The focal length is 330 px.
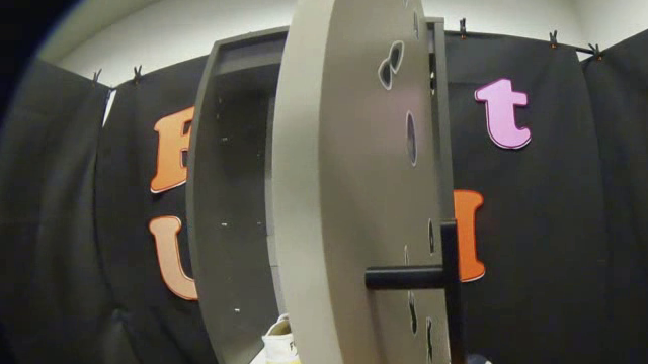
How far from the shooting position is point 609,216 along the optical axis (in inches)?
32.44

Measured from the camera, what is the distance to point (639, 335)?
1.900 feet

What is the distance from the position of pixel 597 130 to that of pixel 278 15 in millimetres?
1377

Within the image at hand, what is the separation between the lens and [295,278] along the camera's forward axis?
10.2 cm

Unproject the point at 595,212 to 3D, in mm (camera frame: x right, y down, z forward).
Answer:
(889, 87, 830)

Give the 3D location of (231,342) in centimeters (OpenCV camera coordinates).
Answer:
(-17.5, 27.4, 47.1)

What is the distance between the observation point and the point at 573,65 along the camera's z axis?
974mm

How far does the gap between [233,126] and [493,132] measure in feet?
2.586

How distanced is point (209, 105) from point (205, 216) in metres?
0.198

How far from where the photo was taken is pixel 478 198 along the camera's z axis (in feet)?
2.966

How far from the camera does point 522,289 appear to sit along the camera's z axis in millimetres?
834

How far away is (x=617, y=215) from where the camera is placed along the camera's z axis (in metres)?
0.788

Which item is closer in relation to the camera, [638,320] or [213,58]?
[213,58]

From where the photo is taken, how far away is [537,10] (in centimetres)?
109.7

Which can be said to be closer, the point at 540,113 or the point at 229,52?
the point at 229,52

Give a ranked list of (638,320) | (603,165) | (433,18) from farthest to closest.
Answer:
(603,165) > (638,320) > (433,18)

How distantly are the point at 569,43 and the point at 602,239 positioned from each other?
0.973 m

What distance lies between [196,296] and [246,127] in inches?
25.63

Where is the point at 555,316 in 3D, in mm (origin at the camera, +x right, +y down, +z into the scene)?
(718, 496, 785)

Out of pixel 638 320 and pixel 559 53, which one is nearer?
pixel 638 320

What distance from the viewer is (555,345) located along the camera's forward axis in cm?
76.0

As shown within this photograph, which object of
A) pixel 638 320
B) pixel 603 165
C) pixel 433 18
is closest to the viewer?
pixel 433 18

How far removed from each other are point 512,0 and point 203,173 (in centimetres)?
146.5
